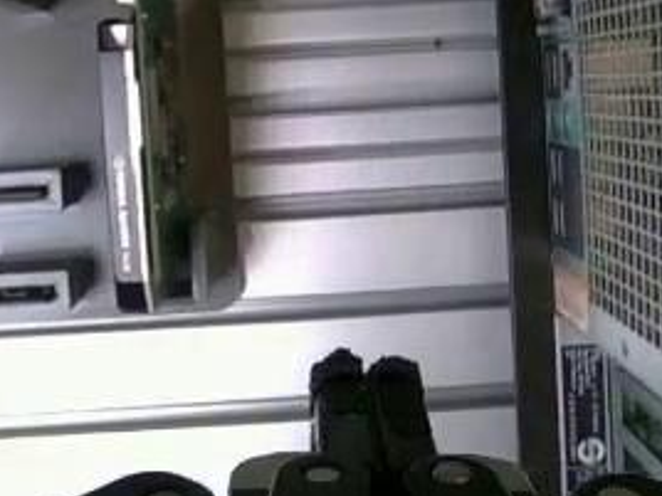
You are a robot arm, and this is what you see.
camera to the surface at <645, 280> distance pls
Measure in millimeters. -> 274 mm
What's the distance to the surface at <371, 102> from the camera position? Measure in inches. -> 14.5 in
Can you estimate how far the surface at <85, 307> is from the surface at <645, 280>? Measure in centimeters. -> 20.1 cm
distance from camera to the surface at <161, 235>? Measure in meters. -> 0.299 m
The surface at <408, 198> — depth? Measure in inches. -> 14.8 in
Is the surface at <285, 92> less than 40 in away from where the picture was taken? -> Yes
